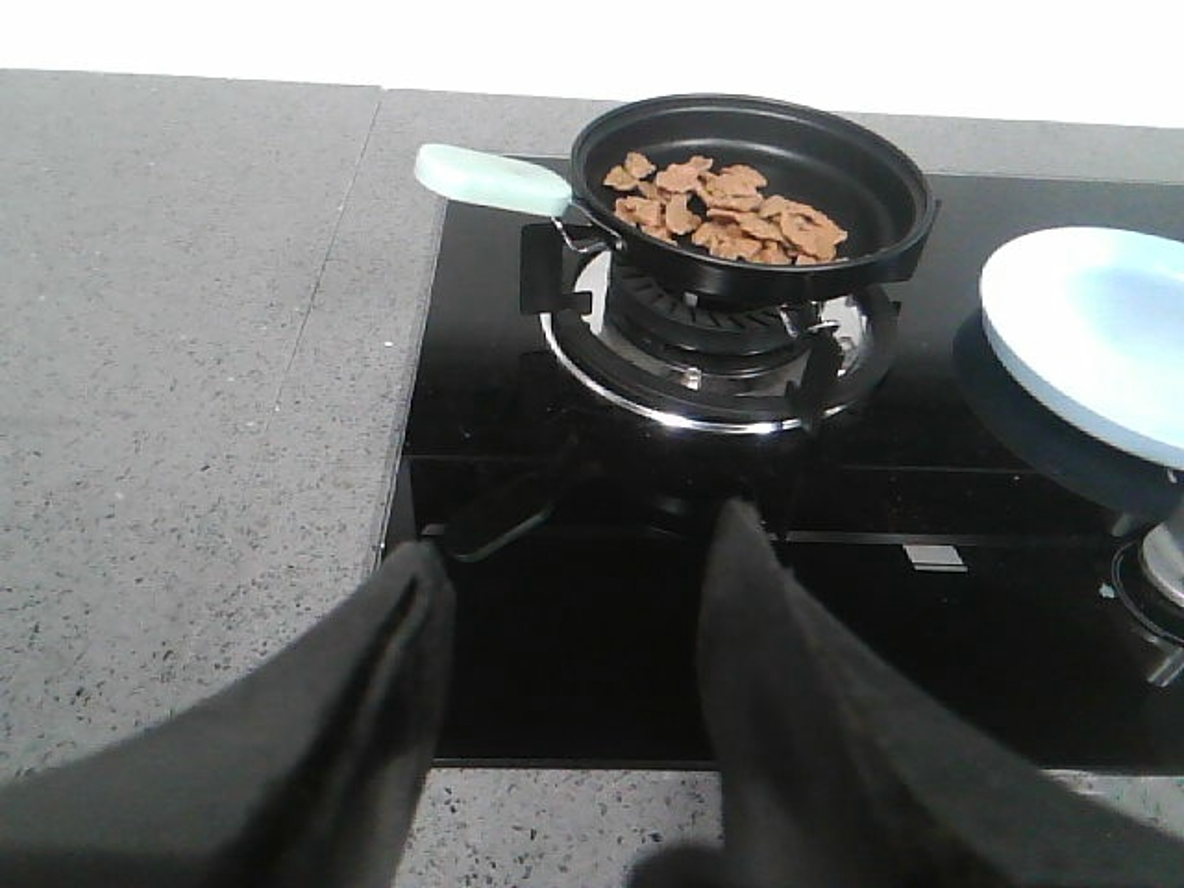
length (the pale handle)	61 millimeters
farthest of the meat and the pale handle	The meat
